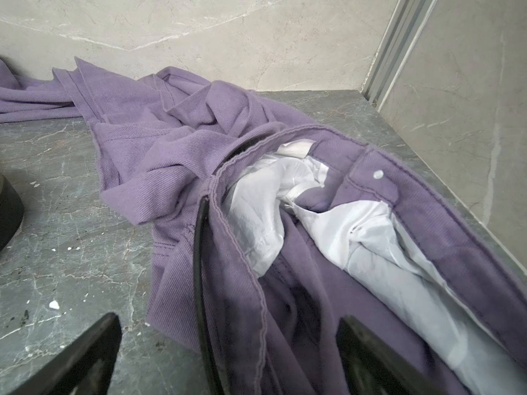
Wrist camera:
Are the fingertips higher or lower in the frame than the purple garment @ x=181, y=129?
lower
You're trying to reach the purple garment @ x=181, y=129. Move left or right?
left
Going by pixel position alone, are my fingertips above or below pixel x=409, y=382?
above
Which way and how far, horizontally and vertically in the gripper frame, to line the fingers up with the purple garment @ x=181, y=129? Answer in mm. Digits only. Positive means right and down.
[-50, -49]
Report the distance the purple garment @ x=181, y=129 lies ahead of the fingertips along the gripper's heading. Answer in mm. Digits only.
149
